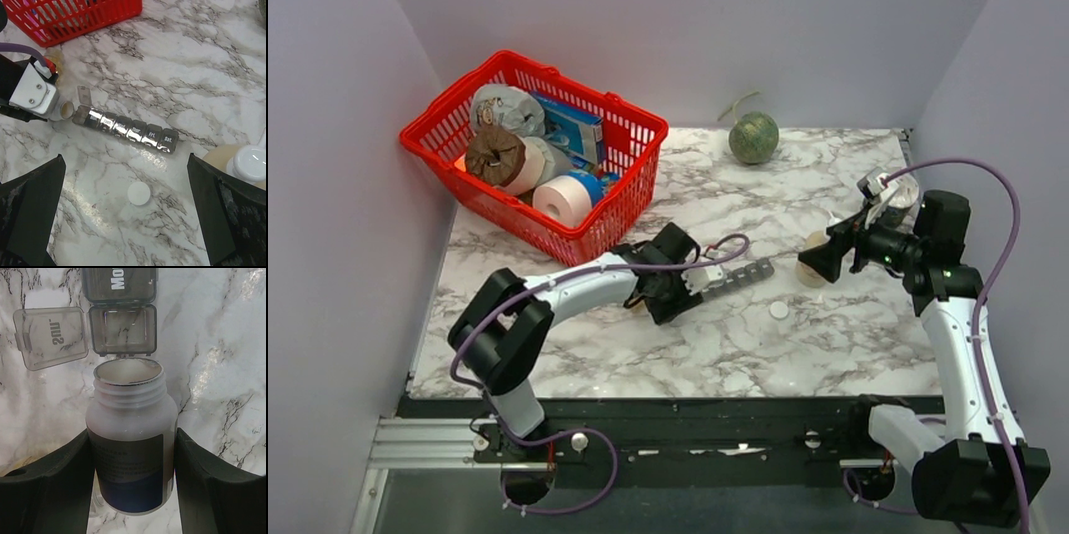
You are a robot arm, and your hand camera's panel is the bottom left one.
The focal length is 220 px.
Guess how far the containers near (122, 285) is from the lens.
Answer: I'd say 4.5 inches.
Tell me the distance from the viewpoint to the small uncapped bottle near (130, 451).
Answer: Close to 4.0 inches.
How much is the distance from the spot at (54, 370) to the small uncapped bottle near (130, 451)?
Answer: roughly 3.7 inches
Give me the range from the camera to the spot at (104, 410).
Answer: Around 4.1 inches.
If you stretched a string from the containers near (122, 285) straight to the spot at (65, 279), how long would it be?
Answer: Estimated: 1.8 inches.
